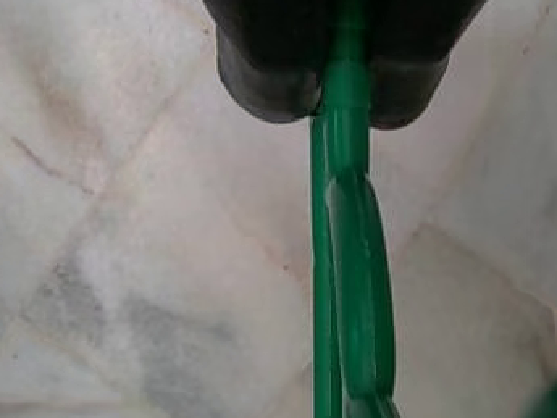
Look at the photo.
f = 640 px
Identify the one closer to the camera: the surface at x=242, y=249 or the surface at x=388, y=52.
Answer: The surface at x=388, y=52.
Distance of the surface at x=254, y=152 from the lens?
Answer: 63.1 cm.
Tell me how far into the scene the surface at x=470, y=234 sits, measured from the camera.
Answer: 63.5 cm.
